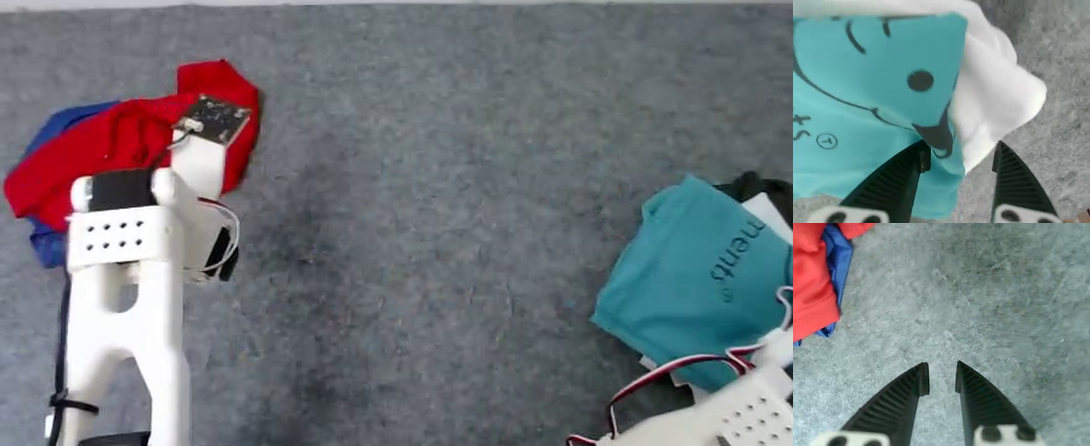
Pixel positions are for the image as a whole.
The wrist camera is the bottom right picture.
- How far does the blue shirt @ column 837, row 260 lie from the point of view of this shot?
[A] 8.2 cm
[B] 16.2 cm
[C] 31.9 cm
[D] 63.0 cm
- B
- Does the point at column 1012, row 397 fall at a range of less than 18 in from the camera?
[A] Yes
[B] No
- A
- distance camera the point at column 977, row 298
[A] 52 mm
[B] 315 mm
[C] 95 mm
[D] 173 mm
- D
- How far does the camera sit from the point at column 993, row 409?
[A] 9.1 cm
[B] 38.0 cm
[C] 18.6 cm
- A
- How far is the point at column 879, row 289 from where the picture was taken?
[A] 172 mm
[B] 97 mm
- A
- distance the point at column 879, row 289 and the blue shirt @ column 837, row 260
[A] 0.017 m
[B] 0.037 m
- B
